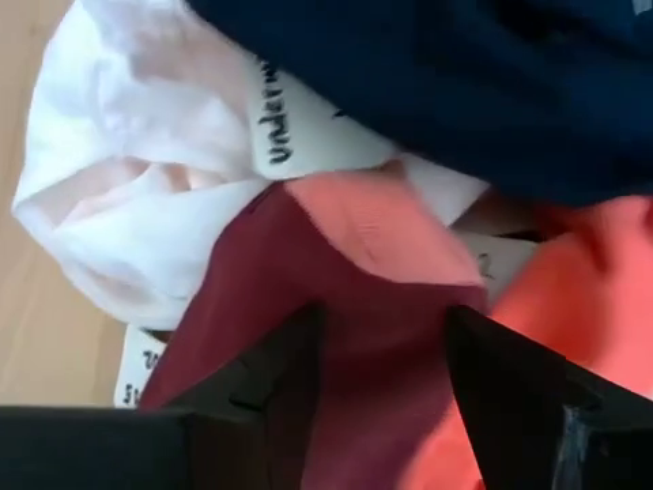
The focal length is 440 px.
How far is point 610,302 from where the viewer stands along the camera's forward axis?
0.11 meters

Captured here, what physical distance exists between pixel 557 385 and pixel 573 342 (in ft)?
0.20

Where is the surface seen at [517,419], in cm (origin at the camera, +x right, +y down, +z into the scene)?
(3.0, 2.8, 6.9)

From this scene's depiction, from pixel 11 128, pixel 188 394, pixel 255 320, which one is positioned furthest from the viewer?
pixel 11 128

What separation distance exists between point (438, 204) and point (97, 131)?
0.290ft

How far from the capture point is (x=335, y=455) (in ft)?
0.35

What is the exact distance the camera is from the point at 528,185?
11.7cm

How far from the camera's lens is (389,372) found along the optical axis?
0.346ft

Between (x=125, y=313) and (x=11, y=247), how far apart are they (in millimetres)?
78

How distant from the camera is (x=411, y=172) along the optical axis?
113 mm

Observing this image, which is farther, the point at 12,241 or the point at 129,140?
the point at 12,241

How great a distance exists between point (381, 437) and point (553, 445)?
0.05m

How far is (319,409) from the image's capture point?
10.4 cm

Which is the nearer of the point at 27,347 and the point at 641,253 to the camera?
the point at 641,253

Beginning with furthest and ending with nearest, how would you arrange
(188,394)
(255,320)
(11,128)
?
(11,128) → (255,320) → (188,394)

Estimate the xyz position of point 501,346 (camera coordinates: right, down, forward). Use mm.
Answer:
(32, 18, 79)

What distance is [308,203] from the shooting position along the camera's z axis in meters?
0.10

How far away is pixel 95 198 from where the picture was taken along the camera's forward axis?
111mm

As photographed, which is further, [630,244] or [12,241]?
[12,241]

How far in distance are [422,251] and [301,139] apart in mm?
38

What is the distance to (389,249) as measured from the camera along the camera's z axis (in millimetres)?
99

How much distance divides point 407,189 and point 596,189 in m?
0.05

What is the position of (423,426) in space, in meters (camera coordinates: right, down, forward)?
(0.024, 0.044, 0.107)
